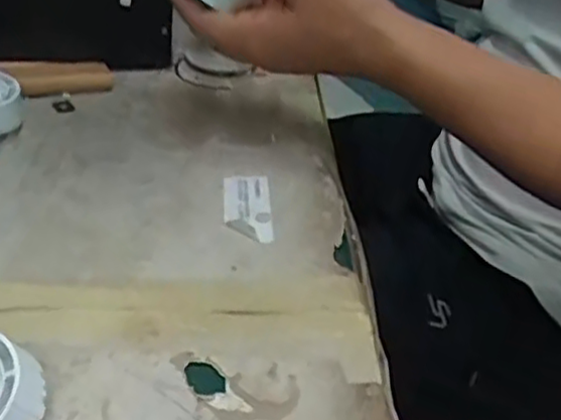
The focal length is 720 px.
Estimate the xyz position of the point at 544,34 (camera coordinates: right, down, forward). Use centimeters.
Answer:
(21.4, -14.2, 58.7)

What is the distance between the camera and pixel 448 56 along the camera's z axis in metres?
0.44

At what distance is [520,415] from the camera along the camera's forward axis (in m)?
0.70

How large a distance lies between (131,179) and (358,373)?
210 millimetres

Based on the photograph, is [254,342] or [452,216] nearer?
[254,342]

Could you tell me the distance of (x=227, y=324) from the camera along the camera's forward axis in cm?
37.2

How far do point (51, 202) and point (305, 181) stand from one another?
166 millimetres

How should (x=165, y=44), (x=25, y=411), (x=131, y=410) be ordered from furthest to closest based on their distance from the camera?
(x=165, y=44)
(x=131, y=410)
(x=25, y=411)

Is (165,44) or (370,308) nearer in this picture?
(370,308)

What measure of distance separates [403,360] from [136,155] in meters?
0.37

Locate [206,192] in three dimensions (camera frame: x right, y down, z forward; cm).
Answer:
(-4.8, -1.1, 47.1)

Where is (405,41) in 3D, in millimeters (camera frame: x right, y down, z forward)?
(77, -104, 448)

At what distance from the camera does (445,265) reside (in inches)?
26.20

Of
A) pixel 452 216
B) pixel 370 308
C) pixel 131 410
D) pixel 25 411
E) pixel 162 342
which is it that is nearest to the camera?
pixel 25 411

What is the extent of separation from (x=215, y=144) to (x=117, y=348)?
213 millimetres

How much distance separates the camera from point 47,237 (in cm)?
42.7

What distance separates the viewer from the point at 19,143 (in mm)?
504

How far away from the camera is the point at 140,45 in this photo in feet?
2.10

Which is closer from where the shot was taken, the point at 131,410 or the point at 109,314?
the point at 131,410

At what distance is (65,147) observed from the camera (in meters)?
0.51

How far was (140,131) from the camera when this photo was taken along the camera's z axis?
53.5cm

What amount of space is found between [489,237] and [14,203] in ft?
1.30
